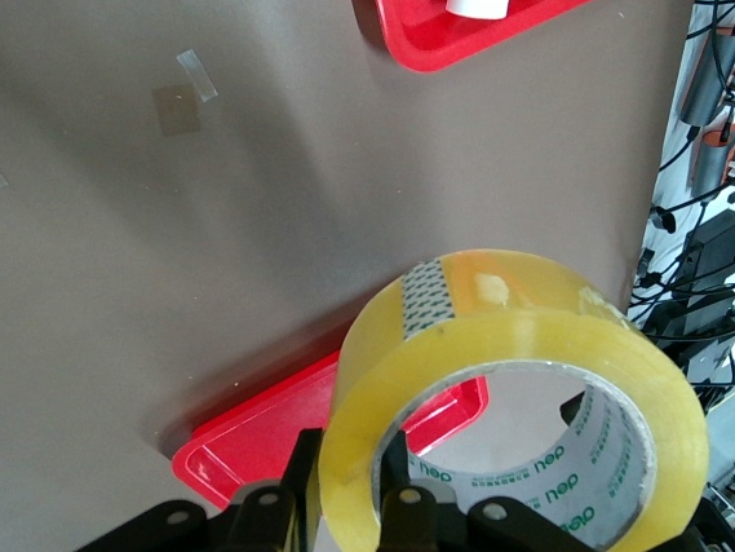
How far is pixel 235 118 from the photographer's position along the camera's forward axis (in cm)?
33.7

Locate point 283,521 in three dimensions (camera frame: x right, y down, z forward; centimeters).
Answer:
(-1.8, 5.4, 11.1)

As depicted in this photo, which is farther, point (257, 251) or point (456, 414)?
point (456, 414)

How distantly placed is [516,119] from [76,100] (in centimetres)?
34.0

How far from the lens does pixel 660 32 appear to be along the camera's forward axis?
455 mm

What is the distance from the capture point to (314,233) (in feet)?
1.387

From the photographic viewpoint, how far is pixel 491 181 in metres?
0.476

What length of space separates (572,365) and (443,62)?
0.917ft

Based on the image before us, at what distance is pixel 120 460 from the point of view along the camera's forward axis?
0.488 metres

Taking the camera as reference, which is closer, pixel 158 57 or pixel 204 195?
pixel 158 57

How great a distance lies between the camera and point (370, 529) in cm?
14.5

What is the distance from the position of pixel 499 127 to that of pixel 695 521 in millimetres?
325

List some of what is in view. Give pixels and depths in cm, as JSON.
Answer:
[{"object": "tape", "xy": [509, 327], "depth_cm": 11.9}, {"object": "tray", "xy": [257, 431], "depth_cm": 53.4}]

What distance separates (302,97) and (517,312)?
0.278m

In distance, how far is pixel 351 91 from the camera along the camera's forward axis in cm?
36.0

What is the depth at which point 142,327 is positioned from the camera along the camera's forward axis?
0.407 meters

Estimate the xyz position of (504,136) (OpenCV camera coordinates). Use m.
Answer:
(0.125, -0.127, 0.449)

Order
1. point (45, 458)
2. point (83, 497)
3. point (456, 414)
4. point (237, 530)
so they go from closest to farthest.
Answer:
point (237, 530) < point (45, 458) < point (83, 497) < point (456, 414)
